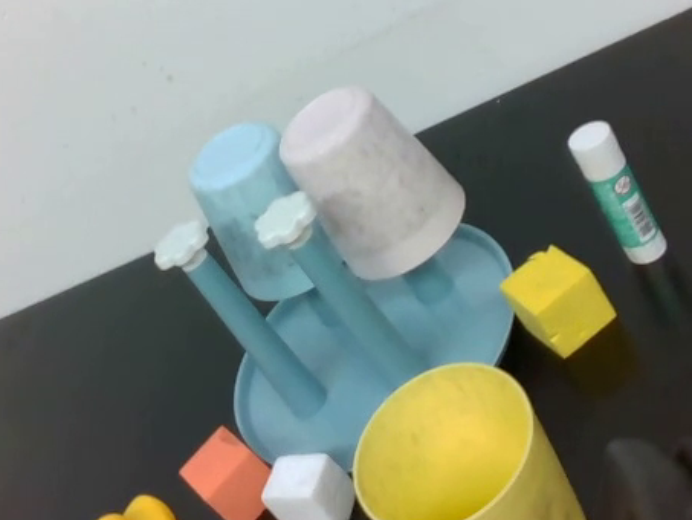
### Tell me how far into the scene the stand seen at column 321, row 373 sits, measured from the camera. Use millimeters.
495 millimeters

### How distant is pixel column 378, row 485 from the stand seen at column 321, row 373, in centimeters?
15.3 centimeters

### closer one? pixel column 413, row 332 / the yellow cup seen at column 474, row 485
the yellow cup seen at column 474, row 485

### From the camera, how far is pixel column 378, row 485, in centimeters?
34.6 centimeters

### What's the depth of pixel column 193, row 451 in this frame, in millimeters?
516 millimeters

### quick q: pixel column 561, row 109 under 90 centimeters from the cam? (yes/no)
yes

